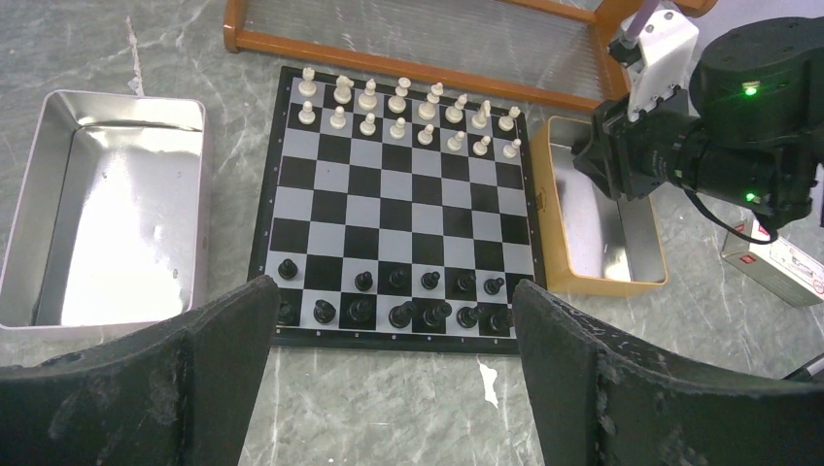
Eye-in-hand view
- The distance from the gripper fingertips to the shiny metal tray at x=104, y=266 is what, in cm? Format: JSON
- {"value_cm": 30.4}
- After going 30 centimeters forward, am I still short of the board at x=382, y=204? Format: JSON
- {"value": false}
- On which side, left or right, of the fingers is the black pawn at x=287, y=269? Format: JSON
- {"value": "left"}
- Left or right of the gripper: the board at x=382, y=204? Format: JSON
- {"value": "left"}
- Camera distance of the black pawn at x=287, y=269, in cm? Format: JSON
- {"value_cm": 34.7}
